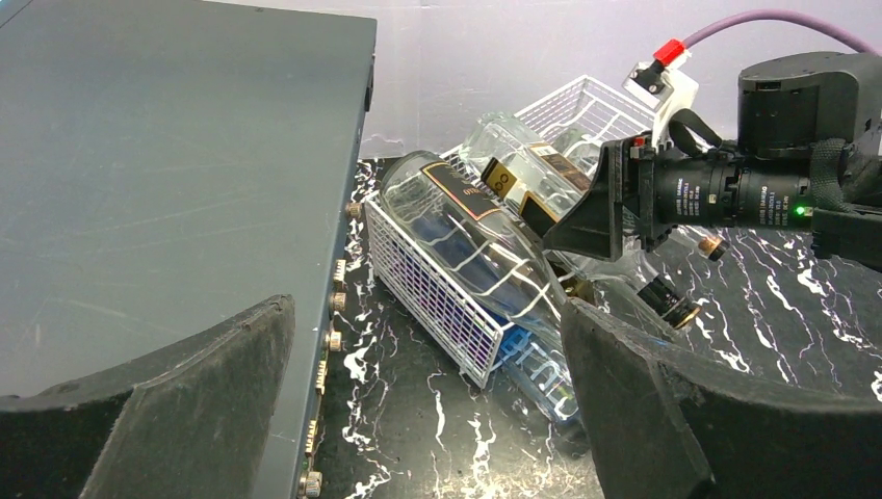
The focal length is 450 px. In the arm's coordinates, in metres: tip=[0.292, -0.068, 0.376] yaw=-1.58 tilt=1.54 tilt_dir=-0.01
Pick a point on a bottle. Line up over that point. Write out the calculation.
Bottle: pixel (445, 212)
Going straight down, the gripper lands at: (421, 383)
Error right in the picture: about 0.021 m
Error up in the picture: about 0.217 m
Picture right, in the arm's axes = (cos(yaw), sin(yaw)) = (cos(-1.58), sin(-1.58)) = (-0.009, -1.000)
Picture up, in the arm's axes = (-sin(yaw), cos(yaw)) = (1.000, -0.009)
Move = error right * picture right + error up * picture up = 0.021 * (-0.009, -1.000) + 0.217 * (1.000, -0.009) = (0.217, -0.023) m
Goal = tip + move = (0.292, -0.068) + (0.217, -0.023) = (0.509, -0.091) m
Distance to move = sqrt(0.217^2 + (-0.023)^2) = 0.218 m
Lined up to begin with (within 0.02 m)? 0.218 >= 0.02, so no
